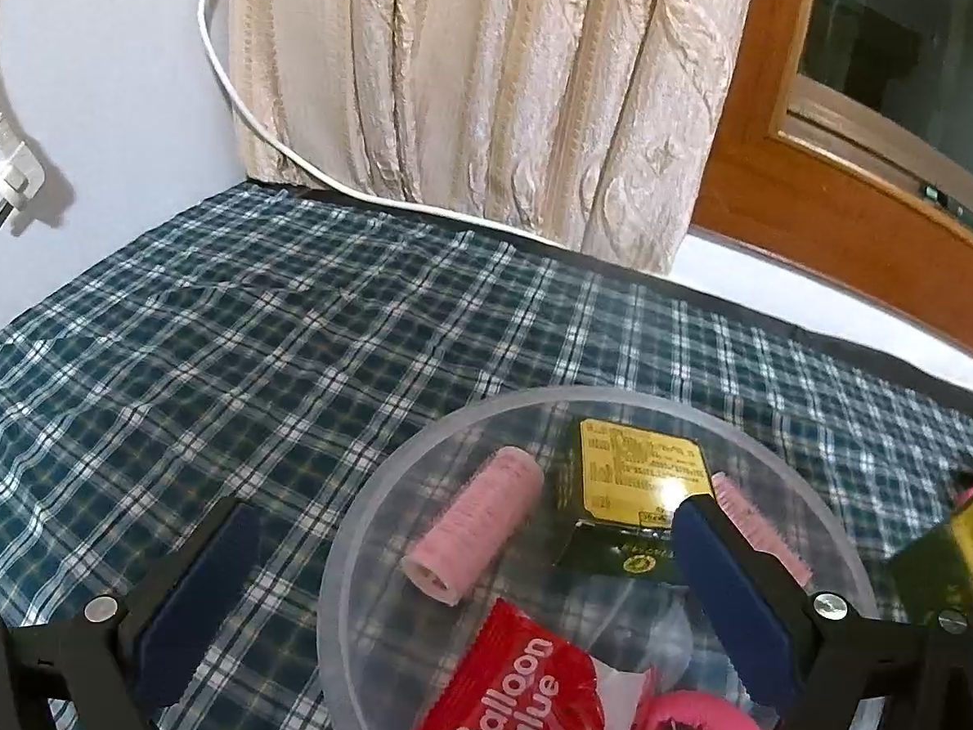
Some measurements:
What's the actual width across the pink foam roller near (446, 562)?
=> 2.6 centimetres.
The pink foam roller near (446, 562) is how far from the camera?
=> 16.6 centimetres.
What's the distance to the blue plaid cloth near (263, 344) from the camera position?
=> 27.5 centimetres.
